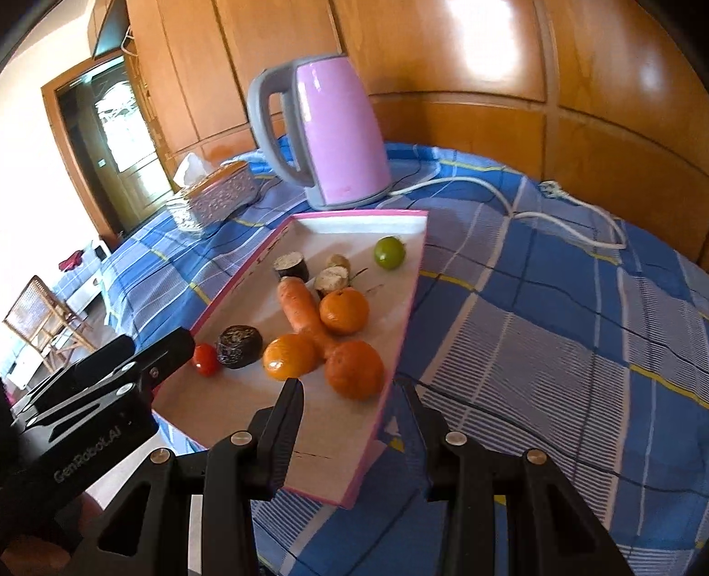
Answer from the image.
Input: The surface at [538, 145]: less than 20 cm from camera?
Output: no
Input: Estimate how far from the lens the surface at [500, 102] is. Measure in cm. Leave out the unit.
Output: 34.8
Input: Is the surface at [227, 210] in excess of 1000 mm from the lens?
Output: no
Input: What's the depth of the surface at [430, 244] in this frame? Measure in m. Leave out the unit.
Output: 0.308
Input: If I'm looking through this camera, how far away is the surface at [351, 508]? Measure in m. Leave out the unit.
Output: 0.127
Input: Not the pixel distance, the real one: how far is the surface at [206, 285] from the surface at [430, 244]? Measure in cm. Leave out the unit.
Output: 28.2
